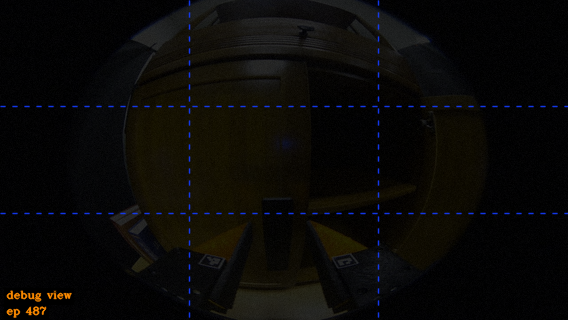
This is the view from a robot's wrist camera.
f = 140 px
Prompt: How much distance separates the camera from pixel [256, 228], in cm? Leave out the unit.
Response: 13

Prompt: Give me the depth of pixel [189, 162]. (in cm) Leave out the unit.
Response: 12

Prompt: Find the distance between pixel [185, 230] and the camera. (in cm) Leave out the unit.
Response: 13

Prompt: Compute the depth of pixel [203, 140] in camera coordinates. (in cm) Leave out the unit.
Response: 12

